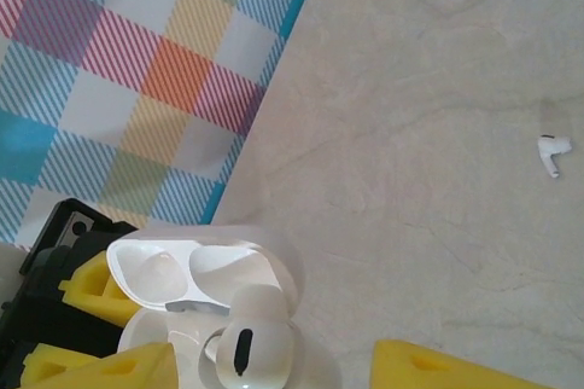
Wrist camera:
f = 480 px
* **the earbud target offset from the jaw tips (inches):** left by 0.2, then up by 0.1, then forward by 0.0
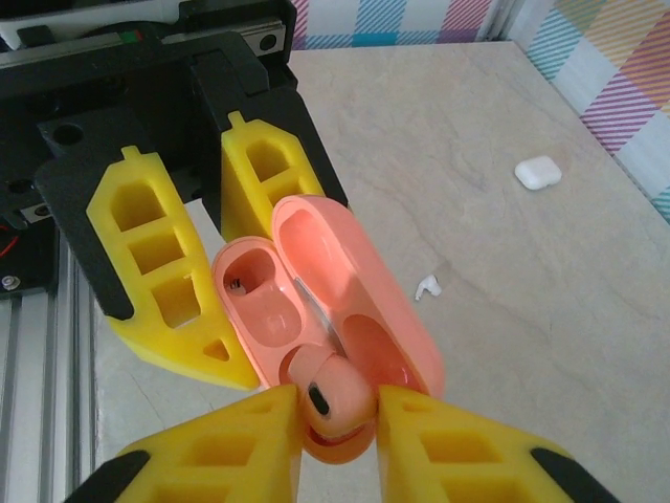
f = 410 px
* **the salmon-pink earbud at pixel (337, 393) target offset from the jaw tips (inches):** right by 0.0, then up by 0.4, then back by 0.3
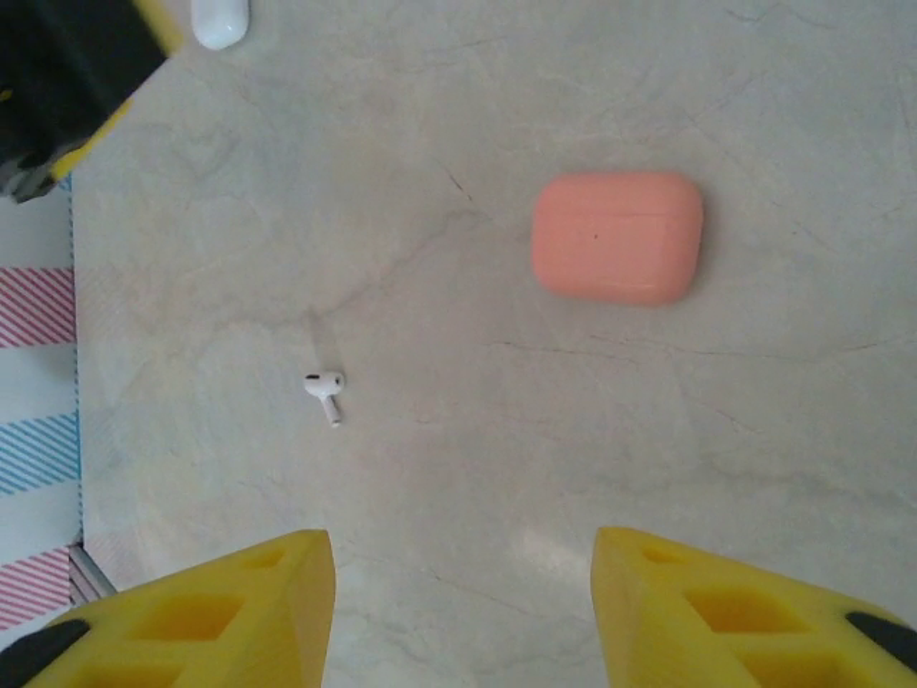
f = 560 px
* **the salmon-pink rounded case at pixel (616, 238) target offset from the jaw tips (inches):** right by 2.1, then up by 0.9, then forward by 4.6
